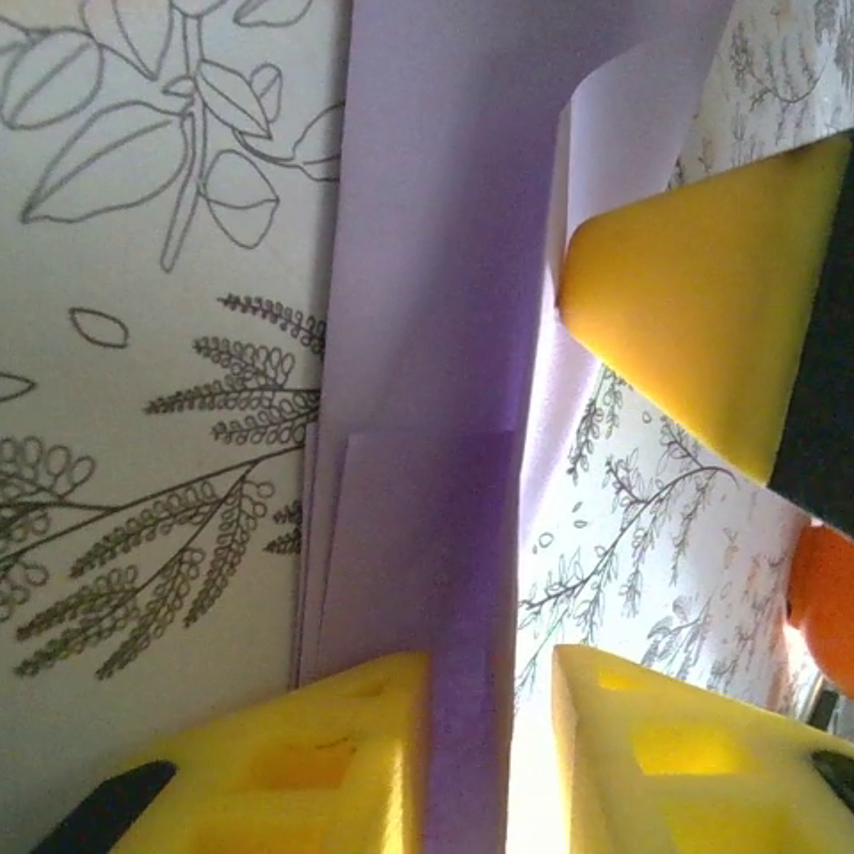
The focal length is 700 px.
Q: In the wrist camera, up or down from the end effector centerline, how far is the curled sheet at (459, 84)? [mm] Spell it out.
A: up: seventy-three millimetres
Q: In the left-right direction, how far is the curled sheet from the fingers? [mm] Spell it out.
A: left: five millimetres
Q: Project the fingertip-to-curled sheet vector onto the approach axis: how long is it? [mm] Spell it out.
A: thirty-six millimetres
